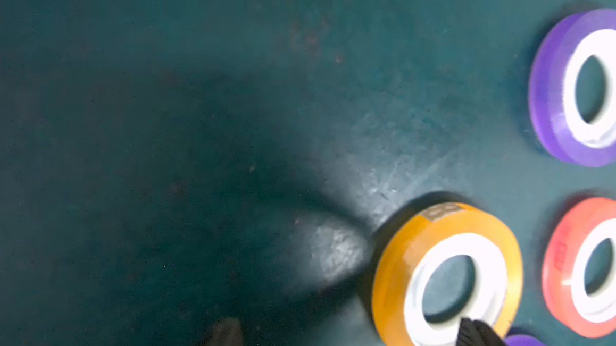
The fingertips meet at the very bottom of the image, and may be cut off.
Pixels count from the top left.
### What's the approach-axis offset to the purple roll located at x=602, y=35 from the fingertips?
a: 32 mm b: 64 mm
b

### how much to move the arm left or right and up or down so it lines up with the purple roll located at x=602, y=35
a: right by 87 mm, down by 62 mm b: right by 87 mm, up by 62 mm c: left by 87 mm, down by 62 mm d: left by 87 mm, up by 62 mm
b

